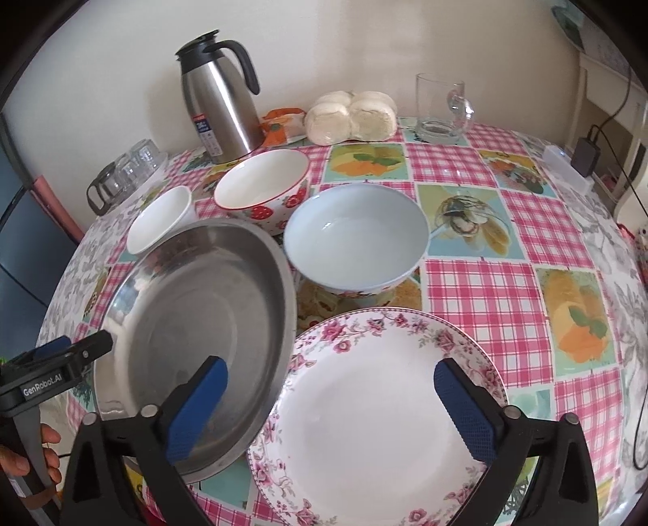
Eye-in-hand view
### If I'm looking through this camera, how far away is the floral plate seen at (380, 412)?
16 centimeters.

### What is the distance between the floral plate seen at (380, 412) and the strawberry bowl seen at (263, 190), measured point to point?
29 centimeters.

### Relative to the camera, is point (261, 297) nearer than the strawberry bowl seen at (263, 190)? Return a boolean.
True

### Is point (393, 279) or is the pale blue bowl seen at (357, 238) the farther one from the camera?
The pale blue bowl seen at (357, 238).

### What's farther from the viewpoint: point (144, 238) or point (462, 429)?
Point (144, 238).

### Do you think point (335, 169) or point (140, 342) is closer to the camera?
Point (140, 342).

